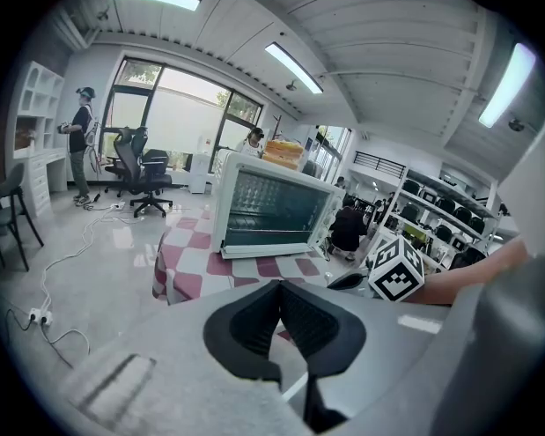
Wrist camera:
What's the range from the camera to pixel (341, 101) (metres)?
2.0

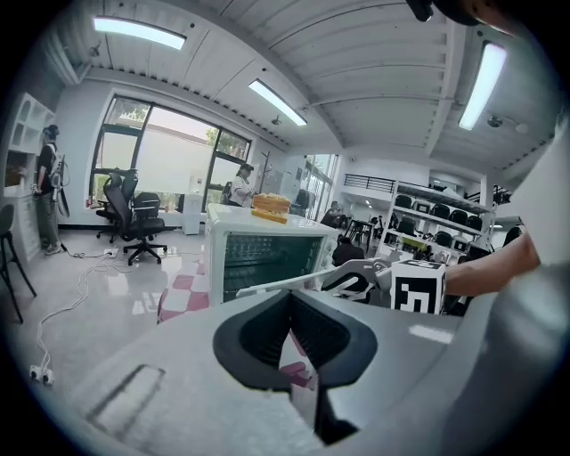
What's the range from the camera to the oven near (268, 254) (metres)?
0.6

